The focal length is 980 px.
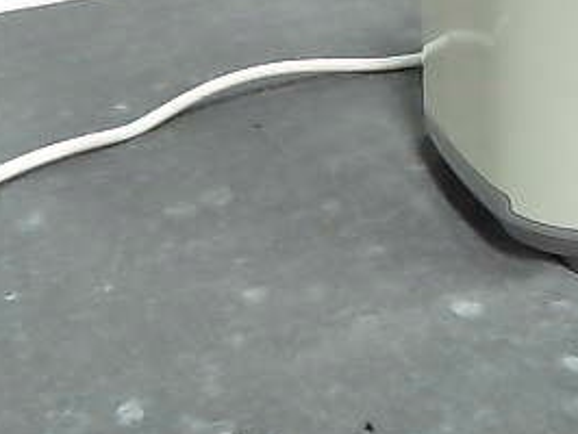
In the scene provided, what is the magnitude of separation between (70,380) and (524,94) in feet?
0.605

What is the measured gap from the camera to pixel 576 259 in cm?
36.2

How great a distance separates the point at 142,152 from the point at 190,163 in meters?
0.031

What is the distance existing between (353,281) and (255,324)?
4.3 centimetres

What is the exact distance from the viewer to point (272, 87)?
1.808 feet

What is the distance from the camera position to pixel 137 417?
321 millimetres

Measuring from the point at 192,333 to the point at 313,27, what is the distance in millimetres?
321

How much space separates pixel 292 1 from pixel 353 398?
415 millimetres

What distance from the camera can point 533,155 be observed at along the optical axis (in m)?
0.344

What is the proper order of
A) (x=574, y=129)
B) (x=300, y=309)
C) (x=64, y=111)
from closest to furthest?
(x=574, y=129)
(x=300, y=309)
(x=64, y=111)

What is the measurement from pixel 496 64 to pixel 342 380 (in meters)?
0.122

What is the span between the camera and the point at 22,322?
37.6 cm

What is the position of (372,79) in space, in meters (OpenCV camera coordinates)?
(0.045, -0.075, 0.546)

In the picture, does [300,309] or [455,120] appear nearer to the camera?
[300,309]

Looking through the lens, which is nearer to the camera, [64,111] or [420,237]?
[420,237]

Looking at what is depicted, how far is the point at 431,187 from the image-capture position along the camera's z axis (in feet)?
1.423

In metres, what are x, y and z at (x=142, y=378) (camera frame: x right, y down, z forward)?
(-0.051, 0.056, 0.338)

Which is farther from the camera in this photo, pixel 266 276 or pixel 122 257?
pixel 122 257

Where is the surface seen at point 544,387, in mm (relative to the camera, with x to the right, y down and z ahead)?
(81, 54, 314)

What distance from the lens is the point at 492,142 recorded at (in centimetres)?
36.8

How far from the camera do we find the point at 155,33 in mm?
651

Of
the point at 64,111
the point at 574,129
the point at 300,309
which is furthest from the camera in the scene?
the point at 64,111

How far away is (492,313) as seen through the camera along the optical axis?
1.148 feet
